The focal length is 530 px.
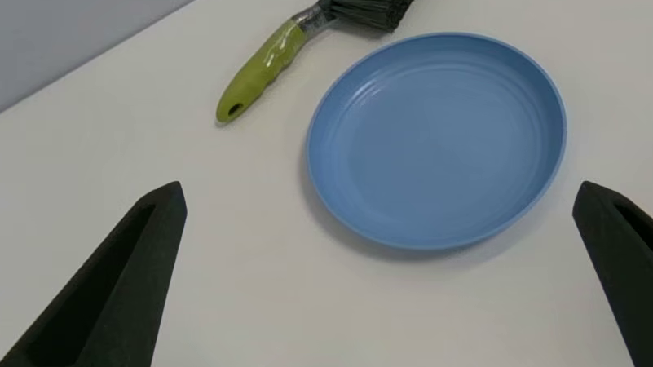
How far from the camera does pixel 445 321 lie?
353 millimetres

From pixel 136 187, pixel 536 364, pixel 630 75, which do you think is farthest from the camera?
pixel 136 187

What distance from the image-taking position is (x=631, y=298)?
0.309 feet

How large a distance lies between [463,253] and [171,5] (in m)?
0.459

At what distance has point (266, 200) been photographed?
0.453 m

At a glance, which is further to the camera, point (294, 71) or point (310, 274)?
point (294, 71)

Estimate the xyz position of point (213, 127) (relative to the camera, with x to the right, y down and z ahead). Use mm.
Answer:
(-107, -53, 514)

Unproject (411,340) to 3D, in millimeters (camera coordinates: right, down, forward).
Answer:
(58, 108, 354)

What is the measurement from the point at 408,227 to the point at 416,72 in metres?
0.146

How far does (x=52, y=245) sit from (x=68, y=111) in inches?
6.61

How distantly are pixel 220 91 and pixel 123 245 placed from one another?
0.455 meters

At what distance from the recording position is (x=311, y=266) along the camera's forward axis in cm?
40.7

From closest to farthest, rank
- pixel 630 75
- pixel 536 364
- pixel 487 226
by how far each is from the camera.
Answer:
pixel 536 364 < pixel 487 226 < pixel 630 75

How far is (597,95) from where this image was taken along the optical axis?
0.406 metres

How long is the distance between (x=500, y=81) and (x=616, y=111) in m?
0.091

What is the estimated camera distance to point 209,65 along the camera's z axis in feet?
1.844

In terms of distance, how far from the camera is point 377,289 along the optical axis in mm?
380

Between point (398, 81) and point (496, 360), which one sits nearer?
point (496, 360)

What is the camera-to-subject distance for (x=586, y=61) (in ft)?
1.393

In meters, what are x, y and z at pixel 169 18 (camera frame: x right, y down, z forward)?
(-0.180, -0.188, 0.624)

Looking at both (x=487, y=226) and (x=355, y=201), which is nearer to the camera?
(x=487, y=226)

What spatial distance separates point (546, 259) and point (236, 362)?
235 millimetres

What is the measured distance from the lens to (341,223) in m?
0.418
